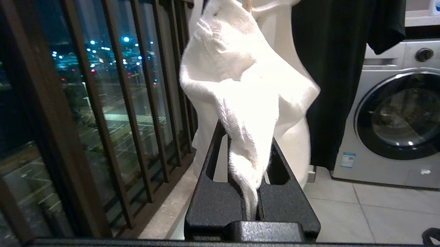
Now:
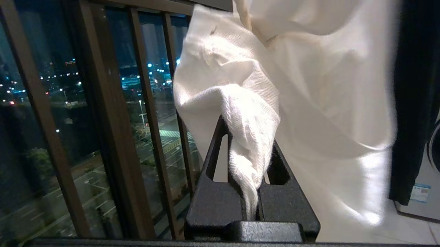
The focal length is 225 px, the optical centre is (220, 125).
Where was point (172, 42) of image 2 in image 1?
[113, 17]
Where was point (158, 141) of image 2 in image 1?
[105, 126]
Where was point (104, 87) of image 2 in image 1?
[32, 67]
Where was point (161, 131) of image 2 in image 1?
[110, 115]
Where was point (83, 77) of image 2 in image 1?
[2, 55]
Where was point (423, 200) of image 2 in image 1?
[349, 165]
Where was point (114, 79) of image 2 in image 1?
[44, 58]
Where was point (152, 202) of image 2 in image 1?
[103, 190]
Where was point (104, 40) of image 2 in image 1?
[26, 11]
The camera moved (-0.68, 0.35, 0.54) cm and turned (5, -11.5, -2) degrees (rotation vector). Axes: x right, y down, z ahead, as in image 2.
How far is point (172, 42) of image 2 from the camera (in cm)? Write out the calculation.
Match in image 1: (113, 17)
Lens distortion: small
Without the rotation = (113, 17) rotated by (-5, 11.5, 2) degrees = (170, 44)
Disparity in x = 170 - 172 = -2 px, too small to triangulate
Depth by eye ≈ 69.6 cm
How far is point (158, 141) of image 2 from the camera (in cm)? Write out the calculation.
Match in image 1: (105, 126)
Lens distortion: small
Without the rotation = (105, 126) rotated by (-5, 11.5, 2) degrees = (157, 142)
Disparity in x = 157 - 158 = -1 px, too small to triangulate
Depth by eye ≈ 65.5 cm
